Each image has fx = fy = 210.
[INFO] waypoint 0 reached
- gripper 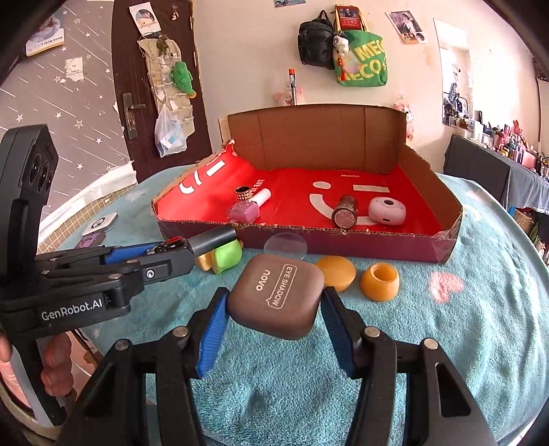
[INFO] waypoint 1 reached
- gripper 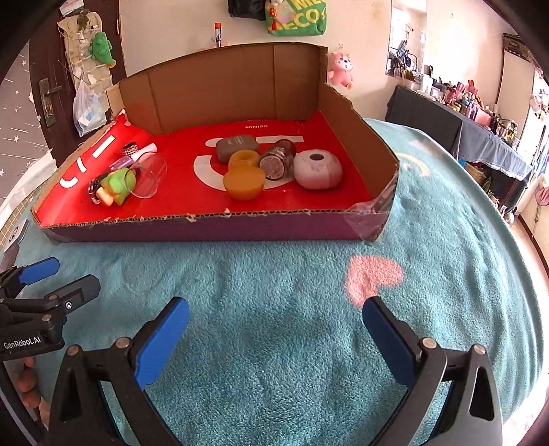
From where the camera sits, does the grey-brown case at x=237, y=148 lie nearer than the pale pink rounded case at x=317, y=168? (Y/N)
N

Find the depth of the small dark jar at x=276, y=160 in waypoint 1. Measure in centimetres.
Around 18.2 centimeters

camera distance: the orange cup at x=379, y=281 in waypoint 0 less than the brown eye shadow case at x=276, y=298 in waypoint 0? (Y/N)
N

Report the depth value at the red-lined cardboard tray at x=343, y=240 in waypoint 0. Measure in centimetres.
Around 18.7 centimeters

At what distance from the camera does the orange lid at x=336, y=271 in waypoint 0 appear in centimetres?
Around 17.6 centimeters

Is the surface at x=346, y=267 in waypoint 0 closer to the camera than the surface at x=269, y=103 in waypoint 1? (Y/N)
Y

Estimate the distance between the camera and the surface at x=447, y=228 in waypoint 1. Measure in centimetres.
Around 16.2 centimeters

